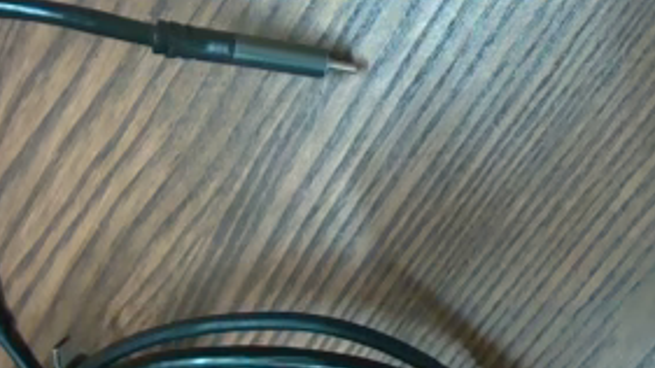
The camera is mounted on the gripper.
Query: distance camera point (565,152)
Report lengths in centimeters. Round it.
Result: 16 cm
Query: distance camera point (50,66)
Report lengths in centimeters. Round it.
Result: 20 cm
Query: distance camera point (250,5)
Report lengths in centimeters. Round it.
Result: 18 cm
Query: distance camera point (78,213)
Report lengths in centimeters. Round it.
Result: 21 cm
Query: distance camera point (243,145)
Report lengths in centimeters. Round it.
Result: 19 cm
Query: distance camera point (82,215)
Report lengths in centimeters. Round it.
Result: 21 cm
